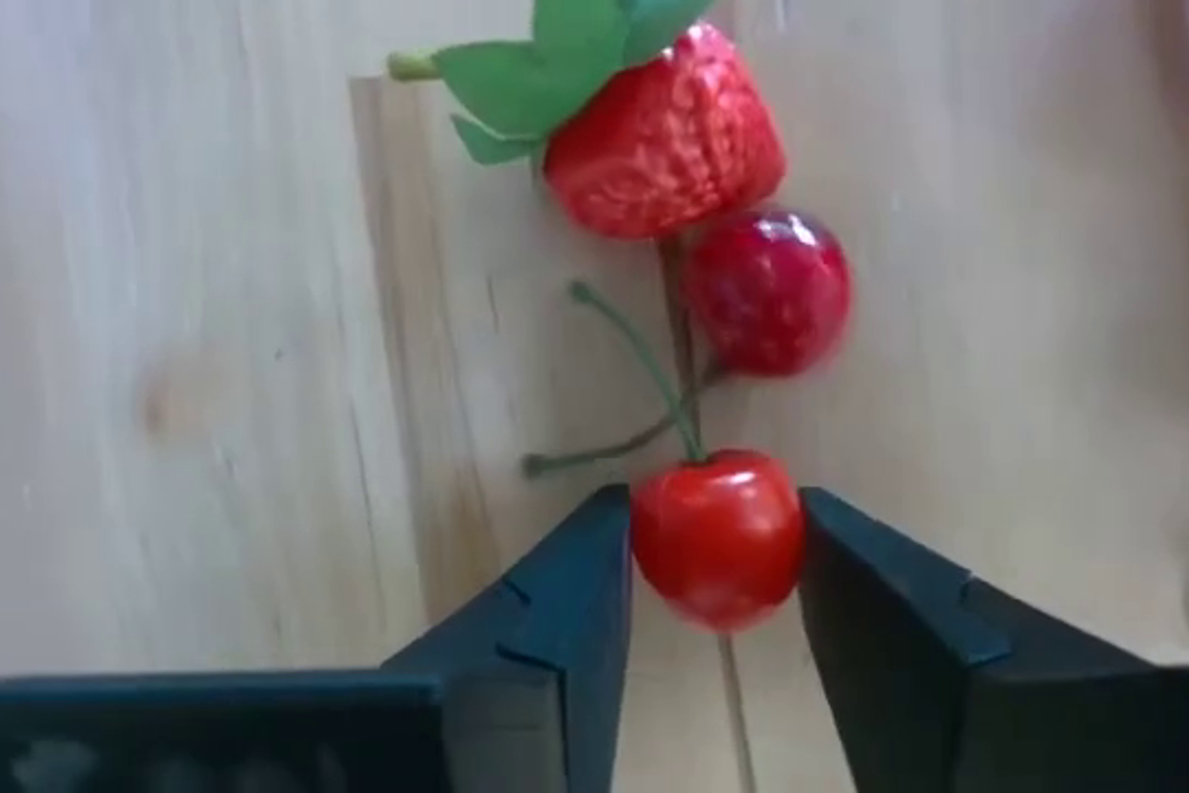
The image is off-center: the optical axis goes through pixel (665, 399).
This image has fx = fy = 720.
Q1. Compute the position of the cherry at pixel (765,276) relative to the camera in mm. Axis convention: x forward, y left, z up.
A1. (99, -14, 16)

